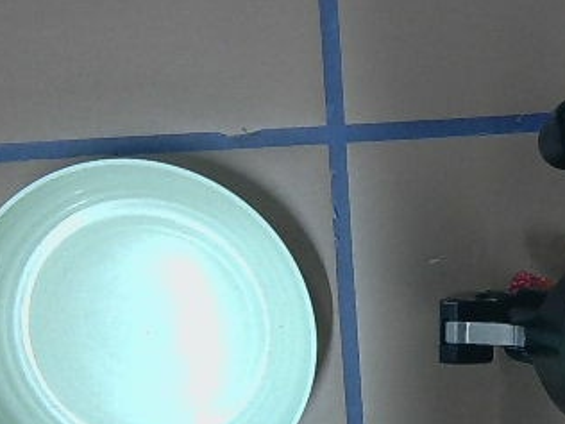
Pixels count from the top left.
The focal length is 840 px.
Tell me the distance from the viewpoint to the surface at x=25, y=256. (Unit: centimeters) 48.6 cm
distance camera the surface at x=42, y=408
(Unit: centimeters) 49.7 cm
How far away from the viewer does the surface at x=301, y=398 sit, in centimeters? 46.7 cm
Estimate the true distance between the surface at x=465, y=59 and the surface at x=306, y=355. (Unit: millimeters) 184 mm
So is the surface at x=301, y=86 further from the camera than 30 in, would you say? no
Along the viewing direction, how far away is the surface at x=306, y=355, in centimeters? 46.7 cm
